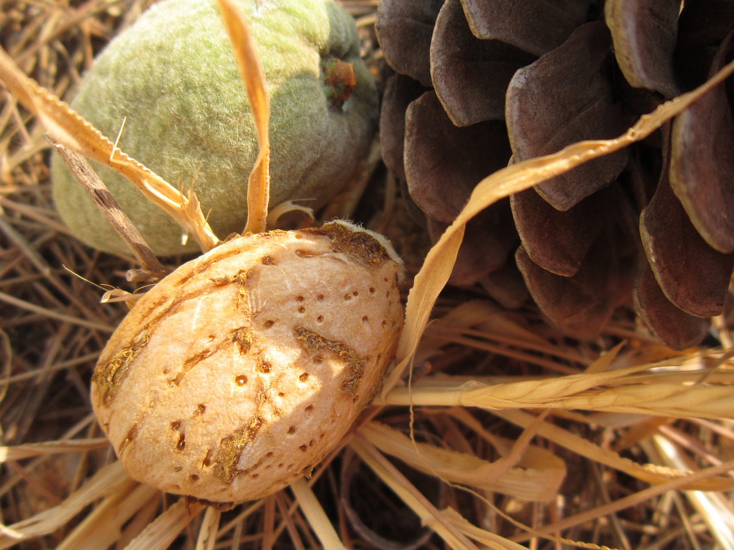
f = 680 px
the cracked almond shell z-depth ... 61 millimeters.
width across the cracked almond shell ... 22 millimeters.
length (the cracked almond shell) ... 31 millimeters.
